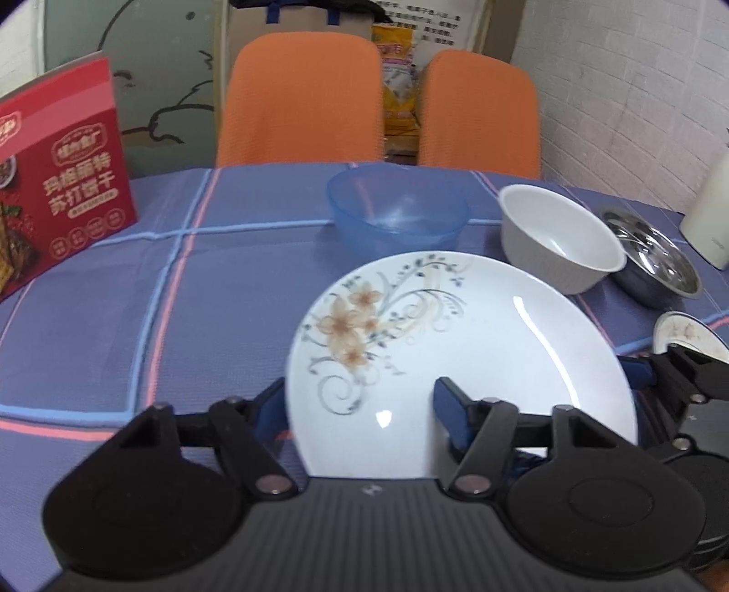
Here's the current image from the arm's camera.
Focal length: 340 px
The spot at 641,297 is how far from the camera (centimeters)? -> about 24.4 cm
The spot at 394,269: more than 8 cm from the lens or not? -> yes
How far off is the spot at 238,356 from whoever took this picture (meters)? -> about 0.171 m
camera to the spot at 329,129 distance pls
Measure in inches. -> about 26.3 in
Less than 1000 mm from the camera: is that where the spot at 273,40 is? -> yes
